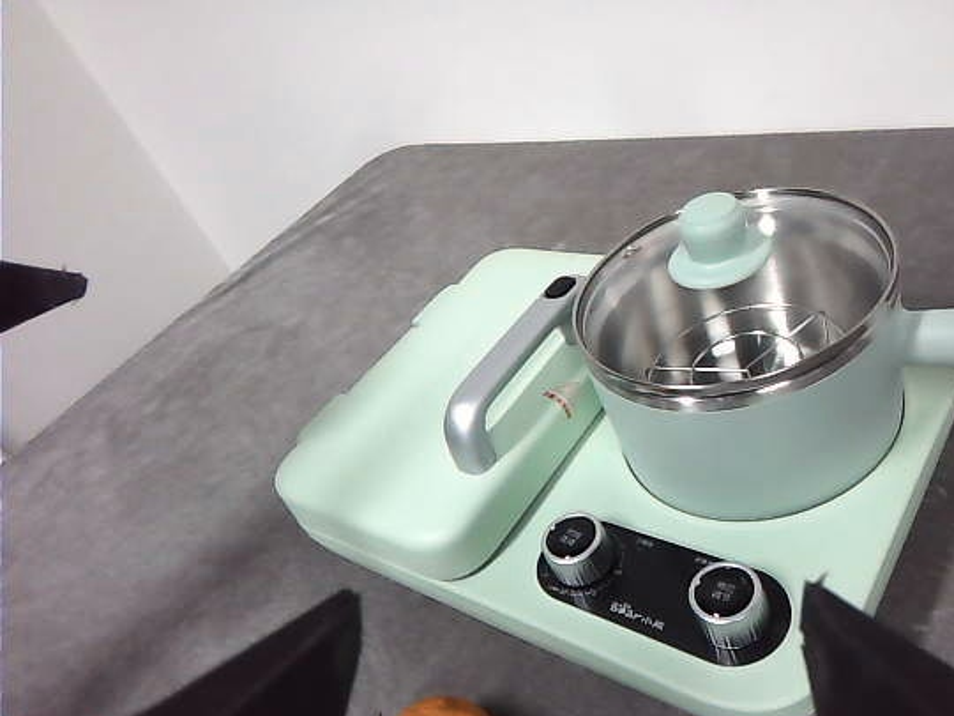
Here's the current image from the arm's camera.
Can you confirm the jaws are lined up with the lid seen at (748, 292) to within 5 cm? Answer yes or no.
No

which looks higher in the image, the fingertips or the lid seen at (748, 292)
The lid seen at (748, 292)

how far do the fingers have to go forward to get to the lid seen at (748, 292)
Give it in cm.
About 27.0 cm

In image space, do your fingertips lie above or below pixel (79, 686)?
Above

